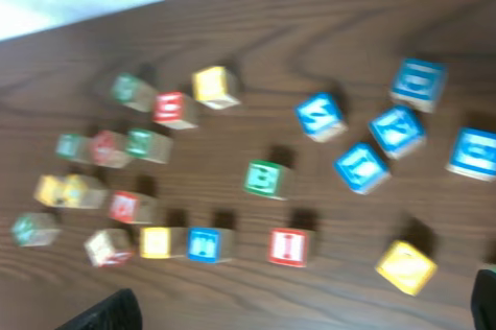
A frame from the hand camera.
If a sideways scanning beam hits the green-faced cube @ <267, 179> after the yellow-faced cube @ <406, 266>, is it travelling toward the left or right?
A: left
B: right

A

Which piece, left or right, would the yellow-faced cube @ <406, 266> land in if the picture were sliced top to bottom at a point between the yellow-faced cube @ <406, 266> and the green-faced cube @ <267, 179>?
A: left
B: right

B

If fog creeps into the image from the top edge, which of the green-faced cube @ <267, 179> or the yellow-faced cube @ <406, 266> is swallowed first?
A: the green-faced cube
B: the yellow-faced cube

A

